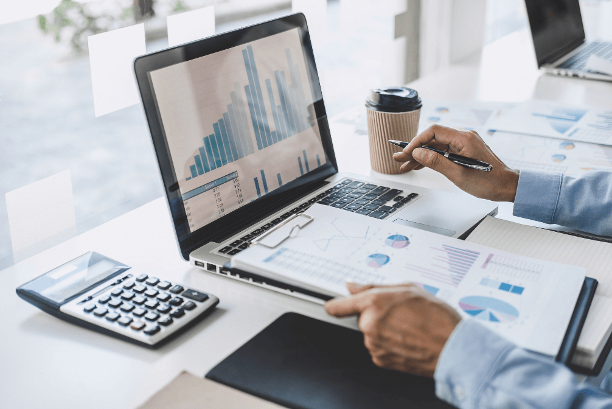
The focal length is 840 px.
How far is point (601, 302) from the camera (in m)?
0.787
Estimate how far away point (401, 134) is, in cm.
106.6
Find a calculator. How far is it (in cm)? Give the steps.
Location: (117, 299)
Edges: (20, 286), (207, 314)
Size in the image = √((207 - 20)² + (314 - 286)²) = 189 px
Physical size ≈ 18.0 cm
Depth = focal length × physical size / size in the image = 840 × 18.0 / 189 = 80.0 cm
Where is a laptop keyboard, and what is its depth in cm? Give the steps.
Location: (338, 199)
Edges: (217, 250), (417, 193)
Size in the image = √((417 - 217)² + (250 - 193)²) = 208 px
Physical size ≈ 23.9 cm
Depth = focal length × physical size / size in the image = 840 × 23.9 / 208 = 96.5 cm
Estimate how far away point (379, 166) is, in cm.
110.2
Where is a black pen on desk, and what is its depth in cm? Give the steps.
Location: (452, 158)
Edges: (389, 140), (493, 168)
Size in the image = √((493 - 389)² + (168 - 140)²) = 108 px
Physical size ≈ 12.1 cm
Depth = focal length × physical size / size in the image = 840 × 12.1 / 108 = 94.1 cm
